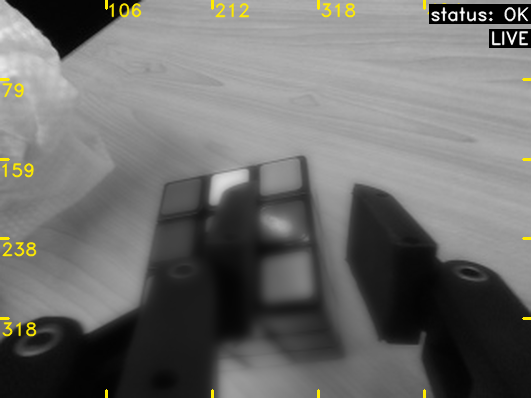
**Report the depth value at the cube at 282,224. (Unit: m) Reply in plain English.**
It's roughly 0.097 meters from the lens.

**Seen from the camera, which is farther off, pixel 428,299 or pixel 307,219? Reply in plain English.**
Farther: pixel 307,219

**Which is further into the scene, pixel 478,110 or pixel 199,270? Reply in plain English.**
Pixel 478,110, by depth.

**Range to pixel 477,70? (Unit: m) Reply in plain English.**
Around 0.209 meters.

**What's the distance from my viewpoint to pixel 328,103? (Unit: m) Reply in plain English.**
Estimated at 0.228 meters.

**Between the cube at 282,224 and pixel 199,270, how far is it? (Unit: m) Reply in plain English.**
Approximately 0.032 meters.

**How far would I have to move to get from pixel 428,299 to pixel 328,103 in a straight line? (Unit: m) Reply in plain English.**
About 0.174 meters, straight-line.

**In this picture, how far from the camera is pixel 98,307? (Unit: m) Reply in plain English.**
The camera is 0.184 meters from pixel 98,307.

